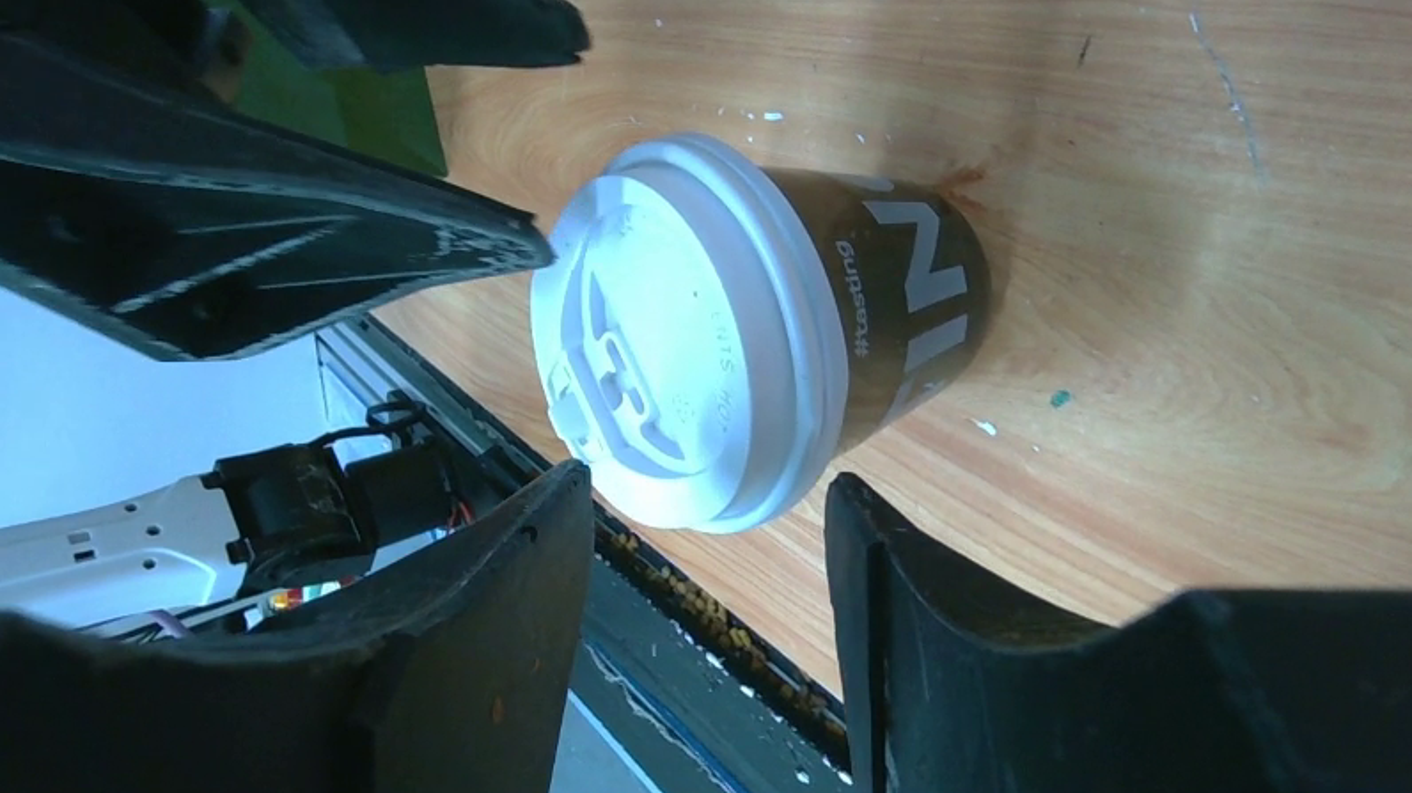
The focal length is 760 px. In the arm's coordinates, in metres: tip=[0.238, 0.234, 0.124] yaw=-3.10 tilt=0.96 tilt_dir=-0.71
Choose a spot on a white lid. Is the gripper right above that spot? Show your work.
White lid: at (685, 318)
Going straight down, the gripper lands at: (724, 471)
Error right in the picture ≈ -0.010 m
Error up in the picture ≈ 0.030 m
Picture right, in the arm's axes = (cos(yaw), sin(yaw)) = (cos(-3.10), sin(-3.10)) = (-0.999, -0.042)
Picture up, in the arm's axes = (-sin(yaw), cos(yaw)) = (0.042, -0.999)
Move = error right · picture right + error up · picture up = -0.010 · (-0.999, -0.042) + 0.030 · (0.042, -0.999) = (0.011, -0.030) m
New position = tip + move = (0.238, 0.234) + (0.011, -0.030) = (0.249, 0.204) m
Distance to move = √(0.011² + (-0.030)²) = 0.032 m
Lined up (within 0.02 m)? 0.032 ≥ 0.02, so no
